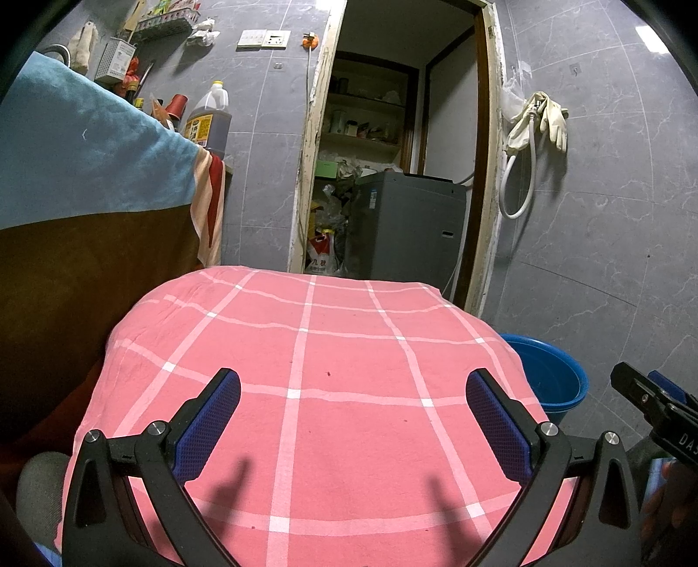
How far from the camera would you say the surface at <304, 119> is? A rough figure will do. Approximately 69 centimeters.
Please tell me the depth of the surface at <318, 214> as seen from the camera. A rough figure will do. 178 centimeters.
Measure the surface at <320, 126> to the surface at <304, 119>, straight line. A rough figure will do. Estimated: 6 centimeters.
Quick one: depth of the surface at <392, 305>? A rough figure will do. 42 centimeters from the camera.
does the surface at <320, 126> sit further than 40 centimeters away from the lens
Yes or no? yes
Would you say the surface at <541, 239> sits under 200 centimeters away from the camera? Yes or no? yes
